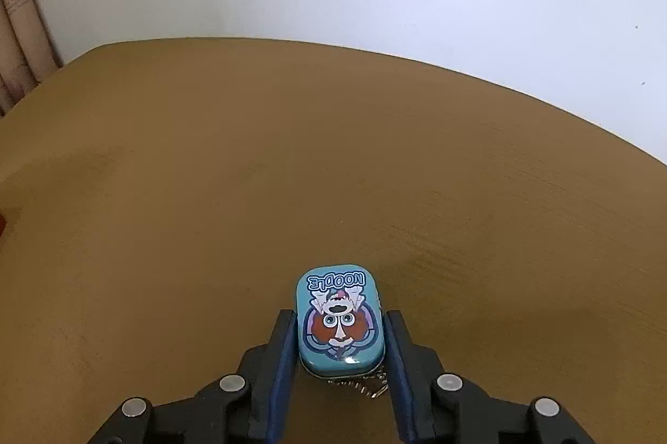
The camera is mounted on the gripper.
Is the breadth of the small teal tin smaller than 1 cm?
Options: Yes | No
No
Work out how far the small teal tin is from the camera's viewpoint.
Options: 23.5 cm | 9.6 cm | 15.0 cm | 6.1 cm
9.6 cm
